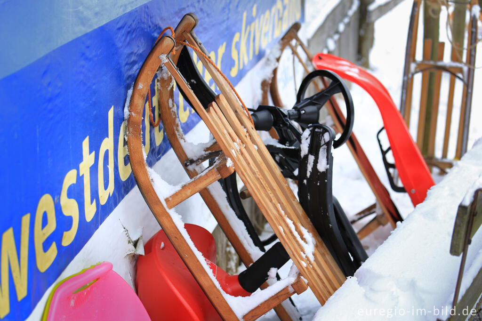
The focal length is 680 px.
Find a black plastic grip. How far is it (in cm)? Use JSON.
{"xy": [262, 268], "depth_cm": 179.1}
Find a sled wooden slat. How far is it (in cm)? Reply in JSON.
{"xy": [228, 152], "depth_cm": 165.6}
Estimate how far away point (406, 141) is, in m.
2.315
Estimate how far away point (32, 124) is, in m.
1.370
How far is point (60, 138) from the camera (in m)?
1.457
